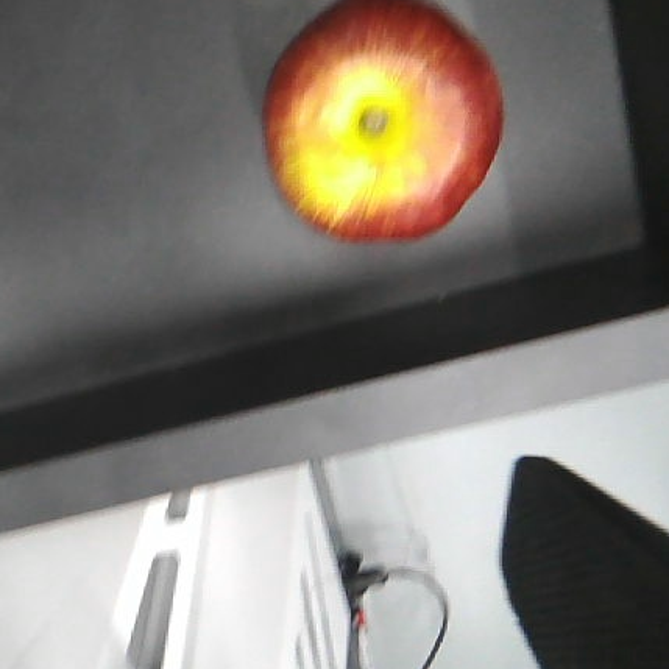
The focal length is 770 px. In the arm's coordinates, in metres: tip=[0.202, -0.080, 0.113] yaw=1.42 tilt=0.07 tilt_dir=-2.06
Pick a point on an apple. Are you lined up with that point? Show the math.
Apple: at (384, 114)
Where the gripper would land: (265, 237)
Offset right in the picture ≈ 0.031 m
Offset up in the picture ≈ 0.052 m
Picture right, in the arm's axes = (cos(yaw), sin(yaw)) = (cos(1.42), sin(1.42)) = (0.150, 0.989)
Picture up, in the arm's axes = (-sin(yaw), cos(yaw)) = (-0.989, 0.150)
Move = offset right * picture right + offset up * picture up = 0.031 * (0.150, 0.989) + 0.052 * (-0.989, 0.150) = (-0.047, 0.038) m
New position = tip + move = (0.202, -0.080) + (-0.047, 0.038) = (0.155, -0.042) m
Length of the move = sqrt((-0.047)^2 + 0.038^2) = 0.060 m
Lined up (within 0.02 m)? 0.060 >= 0.02, so no
